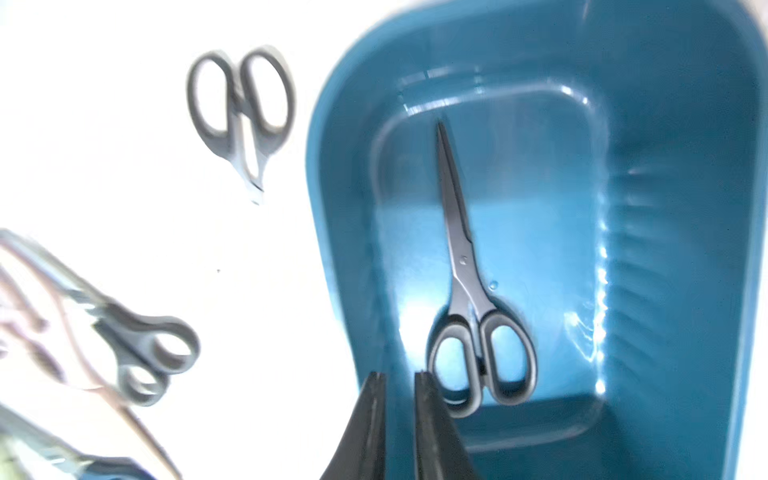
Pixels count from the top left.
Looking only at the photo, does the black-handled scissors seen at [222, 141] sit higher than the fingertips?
Yes.
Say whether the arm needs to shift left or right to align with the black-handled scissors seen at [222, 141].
Left.
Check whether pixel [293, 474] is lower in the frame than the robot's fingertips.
Yes.
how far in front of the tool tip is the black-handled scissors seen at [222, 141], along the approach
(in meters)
About 0.103 meters.
